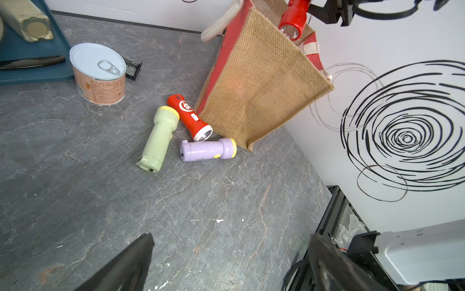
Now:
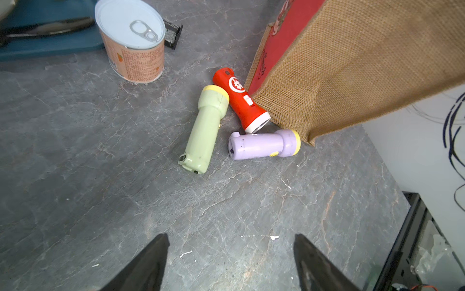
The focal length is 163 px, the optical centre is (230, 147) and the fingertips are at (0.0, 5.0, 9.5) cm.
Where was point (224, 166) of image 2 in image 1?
[176, 167]
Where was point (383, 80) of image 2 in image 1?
[278, 101]
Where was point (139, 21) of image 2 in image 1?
[105, 61]
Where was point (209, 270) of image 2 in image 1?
[163, 247]
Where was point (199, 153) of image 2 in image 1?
[153, 154]
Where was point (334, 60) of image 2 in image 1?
[248, 89]
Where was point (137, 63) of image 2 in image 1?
[102, 90]
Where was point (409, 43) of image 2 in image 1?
[283, 79]
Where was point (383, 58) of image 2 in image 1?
[274, 88]
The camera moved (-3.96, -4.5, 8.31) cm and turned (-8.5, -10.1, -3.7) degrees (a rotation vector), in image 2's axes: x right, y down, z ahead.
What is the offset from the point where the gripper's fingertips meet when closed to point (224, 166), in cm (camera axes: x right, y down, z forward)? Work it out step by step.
In image 1: (176, 167)
Lens distortion: small
Corrected for the turn = (176, 167) rotated by (8.5, 10.1, 3.7) degrees = (206, 140)
Shift in y = 140 − 166 = -26 px
Pixels from centre = 140 − 147 = -7 px
Depth = (focal length × move down − pixels from centre × move ahead) / shift = (163 × (-4.5) − (-7) × 8.31) / (-26) = (-733.5 − (-58.17)) / (-26) = -675.33 / (-26) = 26.0 cm
Right of the camera = (x − centre x) × depth / focal length = (224 − 230) × 26.0 / 163 = -1.0 cm
Down from the camera = (y − centre y) × depth / focal length = (166 − 147) × 26.0 / 163 = 3.0 cm
From the fingertips = (right, down, depth) − fingertips = (-1.0, 3.0, 26.0) − (0.0, 5.0, 9.5) = (-1.0, -2.0, 16.5) cm
Between the fingers? no
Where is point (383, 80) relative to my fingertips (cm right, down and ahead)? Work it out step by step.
In image 1: (278, 101)
Lens distortion: small
Corrected for the turn = (278, 101) rotated by (8.5, 10.1, 3.7) degrees = (319, 73)
Shift in x = 319 − 383 = -64 px
Pixels from centre = 319 − 230 = 89 px
Depth = (focal length × move right − pixels from centre × move ahead) / shift = (163 × (-3.96) − 89 × 8.31) / (-64) = (-645.48 − 739.59) / (-64) = -1385.07 / (-64) = 21.6 cm
Right of the camera ≈ 20.4 cm
Down from the camera ≈ -8.4 cm
From the fingertips = (right, down, depth) − fingertips = (20.4, -8.4, 21.6) − (0.0, 5.0, 9.5) = (20.4, -13.4, 12.1) cm
Between the fingers? no
